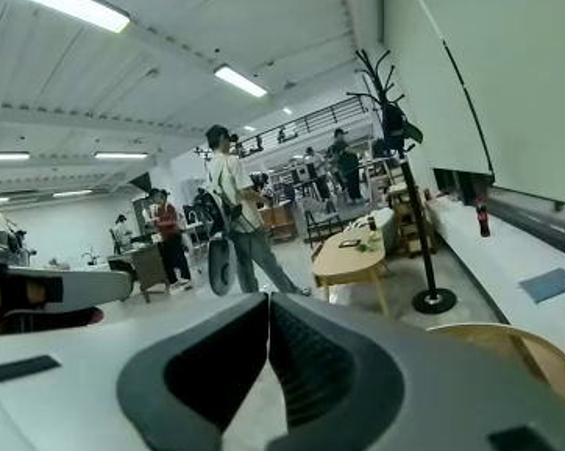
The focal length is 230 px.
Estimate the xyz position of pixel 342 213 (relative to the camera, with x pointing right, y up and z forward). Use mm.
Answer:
(983, 190, 3826)

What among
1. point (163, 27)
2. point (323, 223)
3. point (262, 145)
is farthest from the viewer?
point (262, 145)

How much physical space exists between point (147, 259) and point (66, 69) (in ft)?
8.672

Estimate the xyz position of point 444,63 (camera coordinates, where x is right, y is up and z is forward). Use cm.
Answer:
(107.5, 100.3, 113.9)

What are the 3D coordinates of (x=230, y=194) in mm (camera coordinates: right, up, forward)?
(-411, 239, 1816)

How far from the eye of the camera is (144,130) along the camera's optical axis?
3.625 meters

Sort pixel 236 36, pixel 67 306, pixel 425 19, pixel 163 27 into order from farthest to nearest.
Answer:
pixel 236 36
pixel 163 27
pixel 425 19
pixel 67 306

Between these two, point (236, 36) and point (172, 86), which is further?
point (172, 86)

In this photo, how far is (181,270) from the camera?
12.094ft

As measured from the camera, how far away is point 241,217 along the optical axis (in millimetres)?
1855

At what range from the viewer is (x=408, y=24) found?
4.436 ft

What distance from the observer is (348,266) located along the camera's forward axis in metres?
1.470

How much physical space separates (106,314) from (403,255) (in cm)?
390.8

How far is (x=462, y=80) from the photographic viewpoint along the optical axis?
102.3 centimetres

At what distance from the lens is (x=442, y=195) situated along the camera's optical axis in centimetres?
255.6

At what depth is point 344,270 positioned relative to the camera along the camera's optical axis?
1425 mm

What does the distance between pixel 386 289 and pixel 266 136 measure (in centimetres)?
389.5

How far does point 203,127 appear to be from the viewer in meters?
4.667

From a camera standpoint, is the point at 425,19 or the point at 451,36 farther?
the point at 425,19

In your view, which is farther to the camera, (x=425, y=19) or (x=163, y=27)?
(x=163, y=27)

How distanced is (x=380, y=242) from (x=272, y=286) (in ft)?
4.670

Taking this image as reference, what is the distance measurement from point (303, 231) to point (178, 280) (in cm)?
243.5

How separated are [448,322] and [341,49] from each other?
12.383ft
